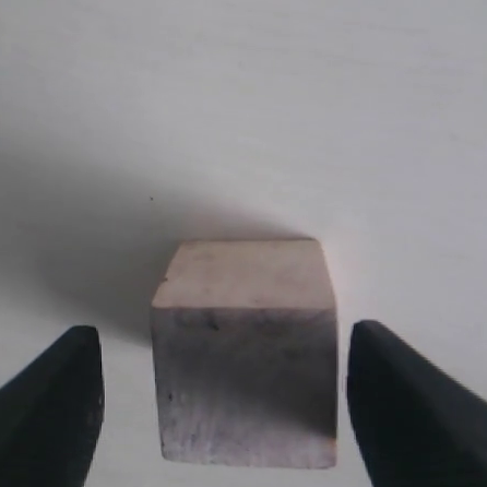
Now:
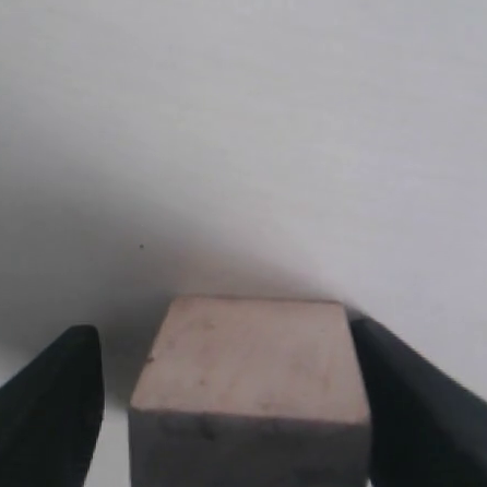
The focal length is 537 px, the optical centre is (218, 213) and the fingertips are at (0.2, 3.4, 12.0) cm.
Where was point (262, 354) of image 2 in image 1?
[254, 273]
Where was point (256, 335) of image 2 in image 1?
[248, 262]
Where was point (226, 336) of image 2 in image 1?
[225, 263]
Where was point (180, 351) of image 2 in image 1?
[188, 273]
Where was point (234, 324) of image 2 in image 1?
[231, 255]
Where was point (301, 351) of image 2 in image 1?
[285, 269]
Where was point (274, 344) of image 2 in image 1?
[263, 267]
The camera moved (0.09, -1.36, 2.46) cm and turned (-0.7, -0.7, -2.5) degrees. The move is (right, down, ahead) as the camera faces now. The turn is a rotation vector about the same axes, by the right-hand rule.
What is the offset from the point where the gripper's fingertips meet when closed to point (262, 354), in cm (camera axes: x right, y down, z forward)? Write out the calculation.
Same point in image 1: (254, 273)
Lens distortion: small
Corrected for the turn = (254, 273) rotated by (0.7, 0.7, 2.5) degrees = (258, 268)
Shift in y = 268 - 354 = -86 px
Pixels from centre = 268 - 213 = 55 px
Depth = (focal length * move down - pixels from centre * move ahead) / shift = (537 * (-1.36) - 55 * 2.46) / (-86) = (-730.32 - 135.3) / (-86) = -865.62 / (-86) = 10.1 cm
Right of the camera = (x - centre x) * depth / focal length = (262 - 218) * 10.1 / 537 = 0.8 cm
Down from the camera = (y - centre y) * depth / focal length = (354 - 213) * 10.1 / 537 = 2.7 cm
Offset = (right, down, depth) - fingertips = (0.8, 2.7, 10.1) - (0.2, 3.4, 12.0) = (0.6, -0.7, -1.9) cm
If I closed now, would that point be between the fingertips? maybe
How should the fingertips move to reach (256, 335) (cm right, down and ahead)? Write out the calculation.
Same point in image 1: (248, 262)
Lens distortion: small
Corrected for the turn = (248, 262) rotated by (0.7, 0.7, 2.5) degrees = (253, 257)
Shift in y = 257 - 335 = -78 px
Pixels from centre = 257 - 213 = 44 px
Depth = (focal length * move down - pixels from centre * move ahead) / shift = (537 * (-1.36) - 44 * 2.46) / (-78) = (-730.32 - 108.24) / (-78) = -838.56 / (-78) = 10.8 cm
Right of the camera = (x - centre x) * depth / focal length = (256 - 218) * 10.8 / 537 = 0.8 cm
Down from the camera = (y - centre y) * depth / focal length = (335 - 213) * 10.8 / 537 = 2.5 cm
Offset = (right, down, depth) - fingertips = (0.8, 2.5, 10.8) - (0.2, 3.4, 12.0) = (0.6, -0.9, -1.2) cm
If I closed now, would that point be between the fingertips? maybe
